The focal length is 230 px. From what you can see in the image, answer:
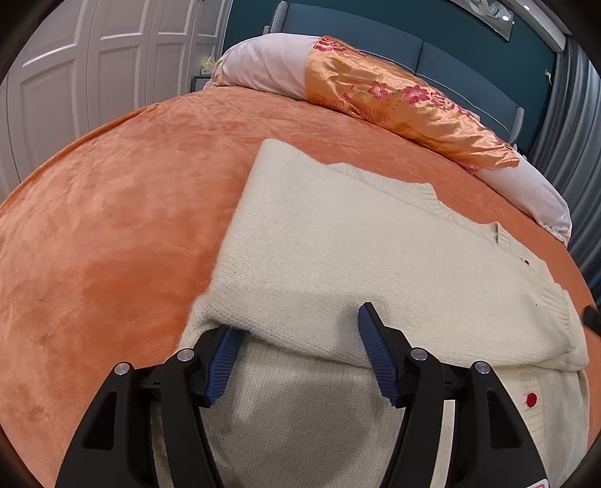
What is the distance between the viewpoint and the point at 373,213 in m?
0.17

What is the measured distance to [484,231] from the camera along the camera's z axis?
0.25 m

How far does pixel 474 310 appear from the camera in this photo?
0.457 ft

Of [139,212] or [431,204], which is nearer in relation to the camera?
[139,212]

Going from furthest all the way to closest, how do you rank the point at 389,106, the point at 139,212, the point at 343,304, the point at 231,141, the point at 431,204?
the point at 389,106
the point at 231,141
the point at 431,204
the point at 139,212
the point at 343,304

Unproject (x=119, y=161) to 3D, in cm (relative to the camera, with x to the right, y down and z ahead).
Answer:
(-20.2, -10.3, 18.5)

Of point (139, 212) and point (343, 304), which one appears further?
point (139, 212)

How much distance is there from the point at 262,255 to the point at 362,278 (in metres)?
0.06

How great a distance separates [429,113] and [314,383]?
28.26 inches

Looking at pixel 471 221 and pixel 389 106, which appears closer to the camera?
pixel 471 221

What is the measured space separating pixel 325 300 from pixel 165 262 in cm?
9.5

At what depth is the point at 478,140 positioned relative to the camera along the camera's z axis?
0.49 m

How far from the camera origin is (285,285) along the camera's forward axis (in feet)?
0.37

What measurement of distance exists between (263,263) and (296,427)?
79 millimetres

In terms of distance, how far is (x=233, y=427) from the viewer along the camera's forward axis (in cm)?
7.2

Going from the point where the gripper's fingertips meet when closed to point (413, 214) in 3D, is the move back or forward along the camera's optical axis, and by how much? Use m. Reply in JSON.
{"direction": "forward", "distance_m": 0.052}

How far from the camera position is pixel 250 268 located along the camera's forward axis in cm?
11.1

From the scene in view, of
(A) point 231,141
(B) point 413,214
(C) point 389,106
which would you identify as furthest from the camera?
(C) point 389,106

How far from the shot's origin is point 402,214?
0.18 m

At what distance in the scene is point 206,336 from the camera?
0.09 metres

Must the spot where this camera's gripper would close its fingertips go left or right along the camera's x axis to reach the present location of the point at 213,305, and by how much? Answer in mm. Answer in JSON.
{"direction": "left", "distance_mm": 38}

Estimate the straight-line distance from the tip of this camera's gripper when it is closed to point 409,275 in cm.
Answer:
7.5

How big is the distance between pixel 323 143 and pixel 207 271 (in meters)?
0.28

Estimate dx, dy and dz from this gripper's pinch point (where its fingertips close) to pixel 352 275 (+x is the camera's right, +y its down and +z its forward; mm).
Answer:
(29, -22, 1)

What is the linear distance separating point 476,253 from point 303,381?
0.649ft

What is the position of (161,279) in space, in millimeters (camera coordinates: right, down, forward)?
(-79, 14, 113)

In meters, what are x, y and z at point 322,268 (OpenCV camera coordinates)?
(0.011, 0.008, 0.128)
